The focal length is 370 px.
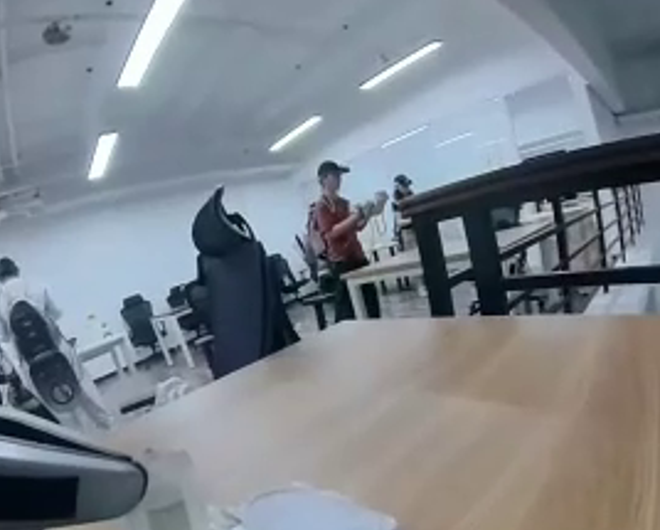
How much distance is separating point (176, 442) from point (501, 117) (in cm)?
541.1

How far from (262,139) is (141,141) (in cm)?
200.1

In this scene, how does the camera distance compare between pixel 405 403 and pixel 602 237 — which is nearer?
pixel 405 403

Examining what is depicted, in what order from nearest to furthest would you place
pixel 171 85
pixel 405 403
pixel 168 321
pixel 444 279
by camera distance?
pixel 405 403
pixel 444 279
pixel 171 85
pixel 168 321

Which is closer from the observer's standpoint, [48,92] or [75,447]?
[75,447]

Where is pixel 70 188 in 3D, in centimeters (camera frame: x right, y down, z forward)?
(-384.0, -135.1, 498.0)

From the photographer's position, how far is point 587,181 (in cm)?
65.7

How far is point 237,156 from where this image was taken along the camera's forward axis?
628.2 centimetres

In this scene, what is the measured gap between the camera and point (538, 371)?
0.400 meters

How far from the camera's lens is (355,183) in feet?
20.565

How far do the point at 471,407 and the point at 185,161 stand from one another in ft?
21.059

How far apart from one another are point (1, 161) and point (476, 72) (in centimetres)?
617.8

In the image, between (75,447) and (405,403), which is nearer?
(75,447)

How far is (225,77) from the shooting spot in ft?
15.721

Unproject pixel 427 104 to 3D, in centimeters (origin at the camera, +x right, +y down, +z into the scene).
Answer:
(137.5, -228.6, 533.4)

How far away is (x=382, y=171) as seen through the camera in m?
5.978

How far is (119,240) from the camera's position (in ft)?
17.276

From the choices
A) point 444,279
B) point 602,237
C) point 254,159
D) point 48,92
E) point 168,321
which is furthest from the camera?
point 254,159

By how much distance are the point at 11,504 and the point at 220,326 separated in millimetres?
1119

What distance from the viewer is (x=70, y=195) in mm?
4959

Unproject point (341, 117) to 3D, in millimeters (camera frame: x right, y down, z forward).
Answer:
(202, -2396, 6145)

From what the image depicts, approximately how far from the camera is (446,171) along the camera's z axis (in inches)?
212.84

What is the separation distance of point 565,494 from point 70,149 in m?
5.998
